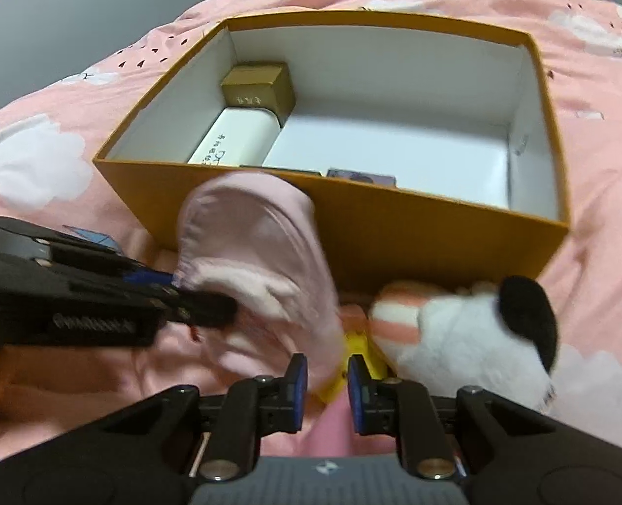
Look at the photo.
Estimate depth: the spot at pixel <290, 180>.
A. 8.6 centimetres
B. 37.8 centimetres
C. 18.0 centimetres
C
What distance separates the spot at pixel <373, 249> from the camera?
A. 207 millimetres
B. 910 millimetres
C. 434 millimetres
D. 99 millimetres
A
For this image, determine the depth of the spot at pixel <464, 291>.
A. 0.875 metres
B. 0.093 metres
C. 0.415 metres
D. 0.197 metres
D
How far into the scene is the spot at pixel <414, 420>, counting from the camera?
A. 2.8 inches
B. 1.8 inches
A
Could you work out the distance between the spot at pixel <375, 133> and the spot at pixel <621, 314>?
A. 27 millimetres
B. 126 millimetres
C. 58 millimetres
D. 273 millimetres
D
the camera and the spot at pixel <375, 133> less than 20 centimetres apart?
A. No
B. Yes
A
